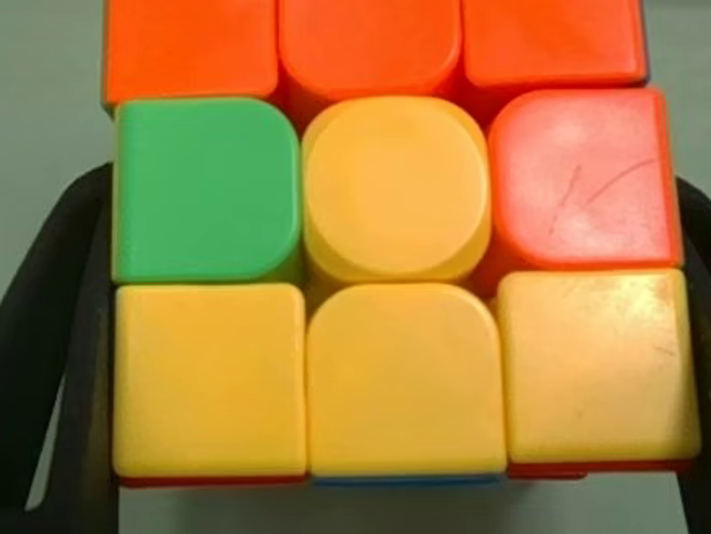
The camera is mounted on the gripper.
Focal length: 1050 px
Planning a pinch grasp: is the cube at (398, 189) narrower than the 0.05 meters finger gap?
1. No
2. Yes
2

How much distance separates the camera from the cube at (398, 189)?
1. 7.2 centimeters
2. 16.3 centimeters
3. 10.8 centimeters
3

